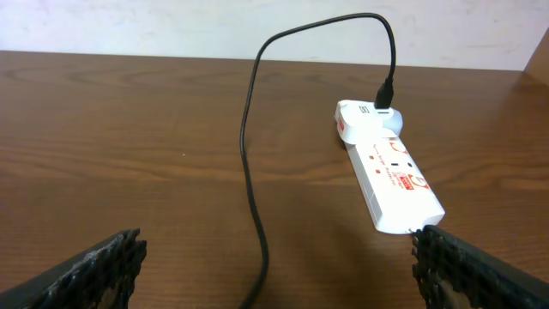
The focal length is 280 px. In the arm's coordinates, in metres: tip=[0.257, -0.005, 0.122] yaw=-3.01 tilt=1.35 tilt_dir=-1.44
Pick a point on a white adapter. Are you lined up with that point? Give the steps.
White adapter: at (405, 207)
Where the gripper would land if lowered vertically: below the image
Error right in the image ≈ 0.124 m
Error up in the image ≈ 0.119 m
Image right, in the arm's axes = (cos(yaw), sin(yaw)) = (cos(-3.01), sin(-3.01)) = (-0.991, -0.131)
Image up, in the arm's axes = (-sin(yaw), cos(yaw)) = (0.131, -0.991)
Move = error right · image right + error up · image up = 0.124 · (-0.991, -0.131) + 0.119 · (0.131, -0.991) = (-0.107, -0.134) m
Target = tip + move = (0.257, -0.005) + (-0.107, -0.134) = (0.150, -0.139) m
Distance to move = √((-0.107)² + (-0.134)²) = 0.171 m
Lined up (within 0.02 m)? 0.171 ≥ 0.02, so no
